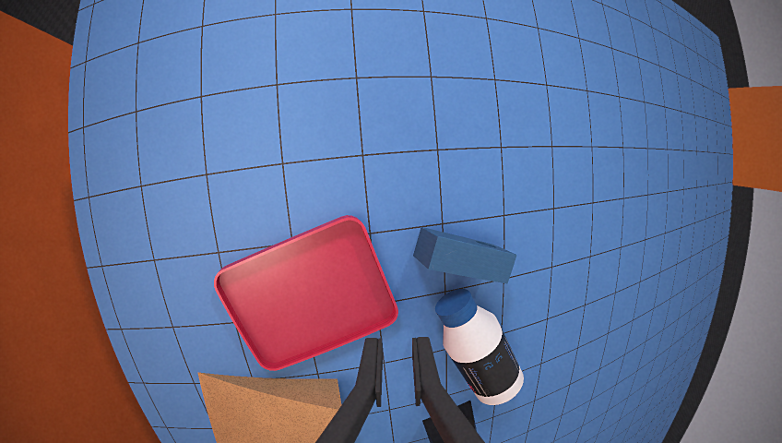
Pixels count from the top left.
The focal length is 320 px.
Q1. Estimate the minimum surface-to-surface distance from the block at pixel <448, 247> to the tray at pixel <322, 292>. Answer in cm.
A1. 2.7

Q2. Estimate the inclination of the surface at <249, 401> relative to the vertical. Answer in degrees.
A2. 71

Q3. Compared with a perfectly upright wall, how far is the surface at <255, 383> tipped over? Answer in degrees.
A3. 0

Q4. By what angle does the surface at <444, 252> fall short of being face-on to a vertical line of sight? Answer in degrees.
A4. 0

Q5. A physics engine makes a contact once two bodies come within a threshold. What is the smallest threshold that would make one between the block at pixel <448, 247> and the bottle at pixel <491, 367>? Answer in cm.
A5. 1.3

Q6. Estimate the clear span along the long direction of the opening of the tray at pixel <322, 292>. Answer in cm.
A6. 11.6

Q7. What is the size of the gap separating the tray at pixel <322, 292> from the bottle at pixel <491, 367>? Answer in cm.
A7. 2.8

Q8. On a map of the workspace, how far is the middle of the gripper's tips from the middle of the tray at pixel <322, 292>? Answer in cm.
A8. 4.6

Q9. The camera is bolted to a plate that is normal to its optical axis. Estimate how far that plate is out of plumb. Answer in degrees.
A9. 74

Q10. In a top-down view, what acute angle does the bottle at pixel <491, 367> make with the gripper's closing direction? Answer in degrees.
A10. 61

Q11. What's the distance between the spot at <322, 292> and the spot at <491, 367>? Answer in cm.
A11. 14.5

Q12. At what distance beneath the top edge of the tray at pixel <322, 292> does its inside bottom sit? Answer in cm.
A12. 0.9

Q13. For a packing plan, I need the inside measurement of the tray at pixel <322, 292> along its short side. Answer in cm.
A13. 8.8

